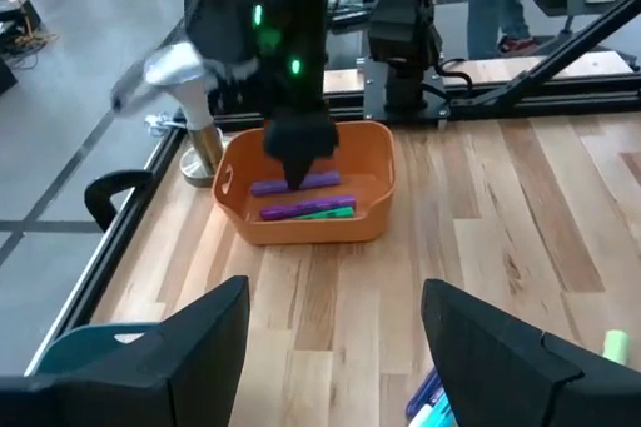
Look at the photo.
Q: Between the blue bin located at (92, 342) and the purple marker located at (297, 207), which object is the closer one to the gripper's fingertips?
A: blue bin
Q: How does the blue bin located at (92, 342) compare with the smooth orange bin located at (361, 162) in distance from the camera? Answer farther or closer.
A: closer
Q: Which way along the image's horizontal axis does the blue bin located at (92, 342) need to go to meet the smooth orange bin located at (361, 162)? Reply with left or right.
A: right
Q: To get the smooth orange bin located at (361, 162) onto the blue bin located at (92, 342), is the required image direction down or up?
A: down
